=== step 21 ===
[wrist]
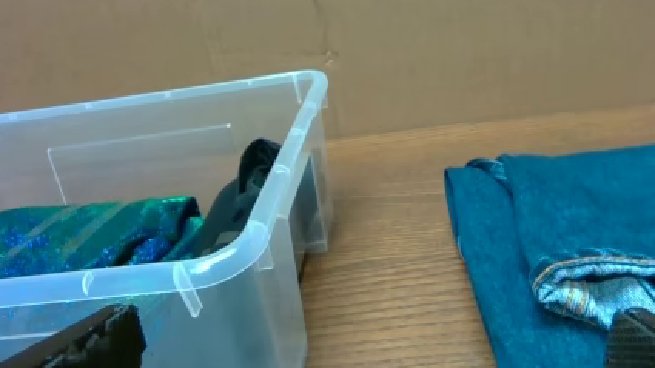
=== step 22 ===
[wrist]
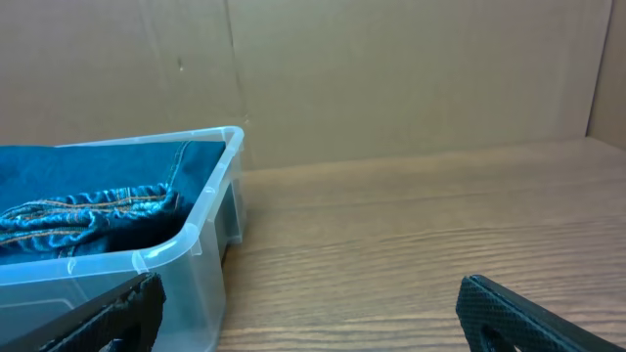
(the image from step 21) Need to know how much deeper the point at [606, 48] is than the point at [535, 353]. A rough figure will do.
308 mm

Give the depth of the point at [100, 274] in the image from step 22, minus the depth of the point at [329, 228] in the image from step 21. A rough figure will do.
-264 mm

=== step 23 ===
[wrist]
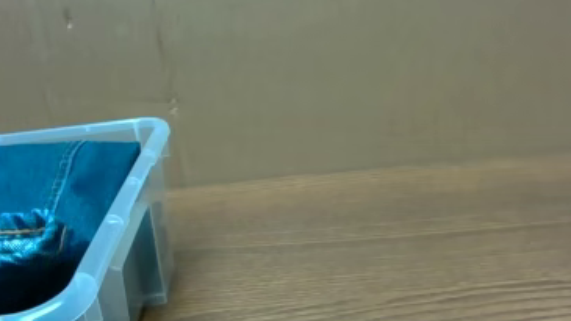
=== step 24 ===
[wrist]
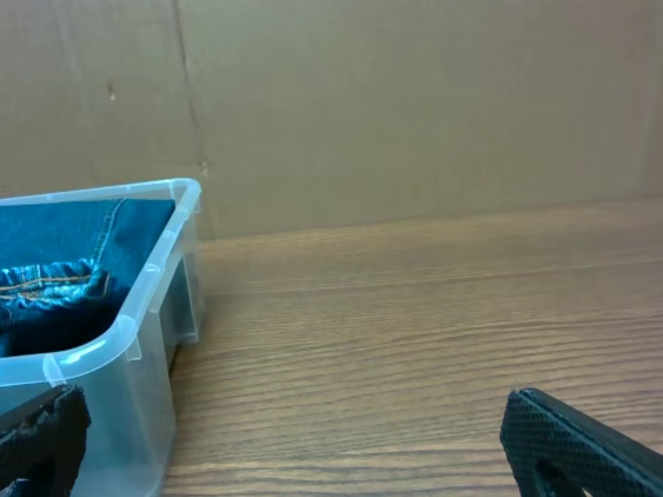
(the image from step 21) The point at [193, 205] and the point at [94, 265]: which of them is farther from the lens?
the point at [193, 205]

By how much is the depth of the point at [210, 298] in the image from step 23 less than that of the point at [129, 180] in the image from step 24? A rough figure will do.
171 mm

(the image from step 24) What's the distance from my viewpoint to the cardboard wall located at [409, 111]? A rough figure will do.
603 mm

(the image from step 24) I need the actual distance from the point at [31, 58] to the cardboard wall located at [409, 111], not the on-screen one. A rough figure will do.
485 mm

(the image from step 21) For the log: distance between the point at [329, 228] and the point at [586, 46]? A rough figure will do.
379 mm

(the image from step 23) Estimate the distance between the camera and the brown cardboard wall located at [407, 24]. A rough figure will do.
600 mm

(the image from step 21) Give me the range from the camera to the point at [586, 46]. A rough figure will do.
560 mm

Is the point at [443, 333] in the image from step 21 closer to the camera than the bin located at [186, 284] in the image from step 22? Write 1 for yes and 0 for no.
0

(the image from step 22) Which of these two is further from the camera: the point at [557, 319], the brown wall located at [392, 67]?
the brown wall located at [392, 67]

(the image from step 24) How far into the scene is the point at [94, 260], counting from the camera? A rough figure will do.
329 mm

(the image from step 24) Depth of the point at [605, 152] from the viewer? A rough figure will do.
655 mm

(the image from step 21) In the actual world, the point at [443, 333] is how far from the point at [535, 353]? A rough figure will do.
93 mm

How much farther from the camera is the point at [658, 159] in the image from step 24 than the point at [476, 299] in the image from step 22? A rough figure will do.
582 mm

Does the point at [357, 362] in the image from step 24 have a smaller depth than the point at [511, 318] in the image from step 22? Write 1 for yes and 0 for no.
0

